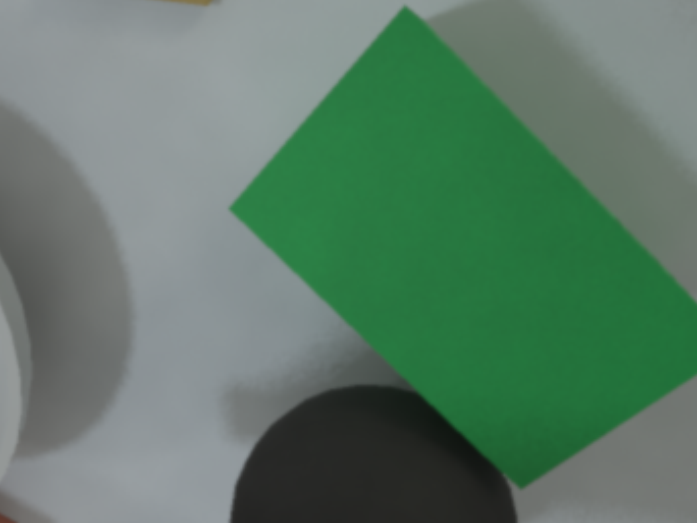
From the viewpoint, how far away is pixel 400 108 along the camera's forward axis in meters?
0.10

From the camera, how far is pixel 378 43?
0.09 m

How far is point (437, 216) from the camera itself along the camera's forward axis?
99mm

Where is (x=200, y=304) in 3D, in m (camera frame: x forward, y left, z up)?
(0.153, 0.035, -0.010)

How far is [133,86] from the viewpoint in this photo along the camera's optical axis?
140 millimetres

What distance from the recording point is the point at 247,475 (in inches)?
4.68

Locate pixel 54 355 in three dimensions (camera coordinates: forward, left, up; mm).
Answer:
(164, 77, -25)

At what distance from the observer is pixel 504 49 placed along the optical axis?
127mm

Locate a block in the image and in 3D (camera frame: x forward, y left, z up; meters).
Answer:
[475,257], at (0.099, -0.019, 0.000)

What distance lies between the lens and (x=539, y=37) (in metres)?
0.12

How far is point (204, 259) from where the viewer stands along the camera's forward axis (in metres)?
0.15
